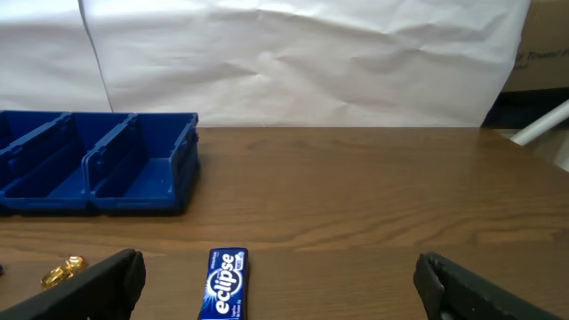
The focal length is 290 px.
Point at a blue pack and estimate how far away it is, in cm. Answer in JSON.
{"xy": [224, 306], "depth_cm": 24.0}
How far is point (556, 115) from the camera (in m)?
0.748
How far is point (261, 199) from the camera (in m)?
0.405
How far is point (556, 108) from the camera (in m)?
0.756
